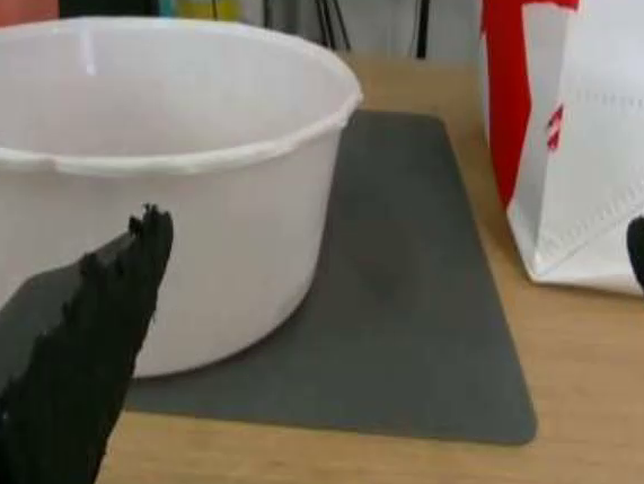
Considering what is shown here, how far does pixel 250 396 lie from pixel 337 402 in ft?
0.138

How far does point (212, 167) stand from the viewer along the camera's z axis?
8.53 inches

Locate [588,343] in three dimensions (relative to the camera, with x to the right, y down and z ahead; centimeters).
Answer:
(15.5, 4.4, 30.9)

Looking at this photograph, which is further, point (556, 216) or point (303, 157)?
point (556, 216)

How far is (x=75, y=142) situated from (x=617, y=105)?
34.9 centimetres

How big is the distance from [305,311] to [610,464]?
6.63 inches

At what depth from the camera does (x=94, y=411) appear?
9.7 cm

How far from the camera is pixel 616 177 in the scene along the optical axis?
307mm

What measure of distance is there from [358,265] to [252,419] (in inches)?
5.02

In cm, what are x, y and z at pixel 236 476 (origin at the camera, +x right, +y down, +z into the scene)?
(-3.6, 7.4, 23.3)

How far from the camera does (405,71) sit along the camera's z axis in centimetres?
71.2

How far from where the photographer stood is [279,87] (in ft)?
1.240

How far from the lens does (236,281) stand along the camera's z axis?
10.23 inches

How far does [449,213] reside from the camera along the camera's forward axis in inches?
16.77

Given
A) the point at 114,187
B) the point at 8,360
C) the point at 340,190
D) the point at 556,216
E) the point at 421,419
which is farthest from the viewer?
the point at 340,190

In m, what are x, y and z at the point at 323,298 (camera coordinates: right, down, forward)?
(0.001, 0.025, 0.331)

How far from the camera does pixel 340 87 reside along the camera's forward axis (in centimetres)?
31.6

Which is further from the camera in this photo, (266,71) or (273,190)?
(266,71)

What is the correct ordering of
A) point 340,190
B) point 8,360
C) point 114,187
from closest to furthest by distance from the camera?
point 8,360
point 114,187
point 340,190

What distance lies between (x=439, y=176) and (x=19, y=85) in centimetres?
32.1

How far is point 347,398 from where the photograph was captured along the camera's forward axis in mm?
272

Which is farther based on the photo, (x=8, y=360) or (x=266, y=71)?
(x=266, y=71)

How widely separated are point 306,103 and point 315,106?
0.042 ft
